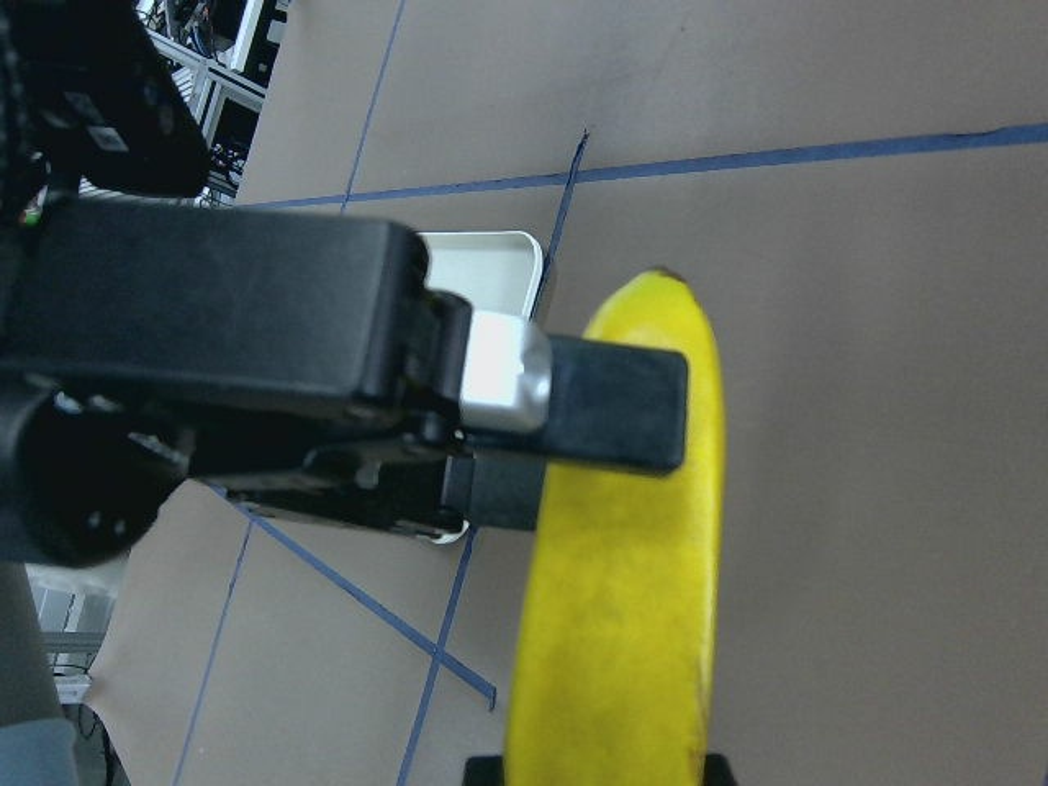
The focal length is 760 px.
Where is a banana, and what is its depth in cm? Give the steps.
Position in the image: (609, 703)
Edge pixels: (540, 524), (719, 538)
Span in pixels = sqrt((719 - 540)^2 + (538 - 524)^2) = 180 px
True span: about 3.3 cm
Depth = focal length * true span / span in pixels = 760 * 3.3 / 180 = 13.9 cm
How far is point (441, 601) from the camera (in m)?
0.611
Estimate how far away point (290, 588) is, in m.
0.794
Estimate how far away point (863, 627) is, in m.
0.372
